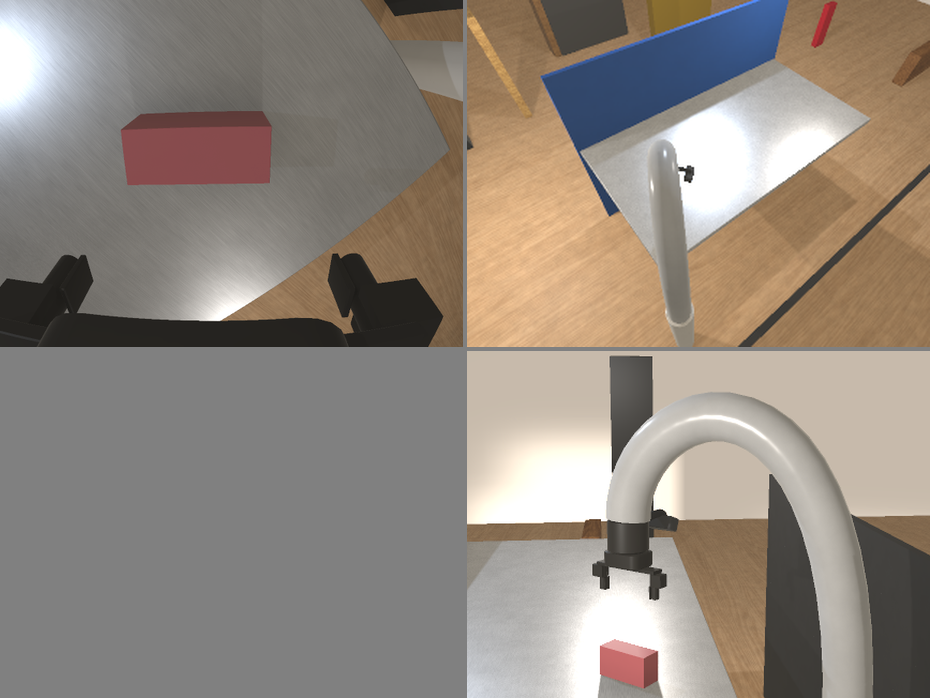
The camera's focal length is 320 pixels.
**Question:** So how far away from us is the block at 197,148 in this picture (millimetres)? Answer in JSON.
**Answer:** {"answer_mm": 208}

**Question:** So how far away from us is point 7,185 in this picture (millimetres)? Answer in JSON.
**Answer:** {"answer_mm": 273}

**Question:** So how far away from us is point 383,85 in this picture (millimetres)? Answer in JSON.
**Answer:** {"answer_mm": 246}

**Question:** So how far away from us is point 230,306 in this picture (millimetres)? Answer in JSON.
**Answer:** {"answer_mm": 330}

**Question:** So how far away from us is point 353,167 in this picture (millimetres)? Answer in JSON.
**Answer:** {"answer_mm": 273}

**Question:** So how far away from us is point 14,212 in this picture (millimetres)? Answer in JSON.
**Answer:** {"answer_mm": 285}

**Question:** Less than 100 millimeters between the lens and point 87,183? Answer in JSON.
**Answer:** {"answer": false}

